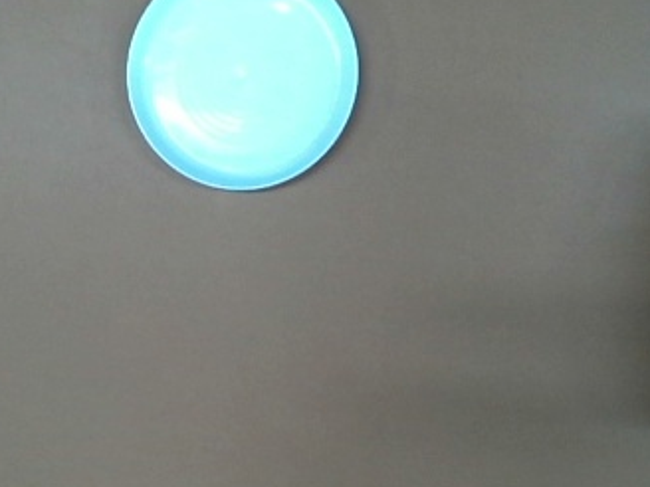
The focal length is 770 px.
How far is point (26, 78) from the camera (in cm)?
65.2
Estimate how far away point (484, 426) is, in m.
0.64
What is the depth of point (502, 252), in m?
0.62
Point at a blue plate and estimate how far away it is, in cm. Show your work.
Pixel: (242, 64)
Opposite edges: (127, 72), (357, 72)
Size in the image = 357 - 127 = 230 px
True size ~ 18.7 cm
Depth = focal length * true size / size in the image = 770 * 18.7 / 230 = 62.6 cm
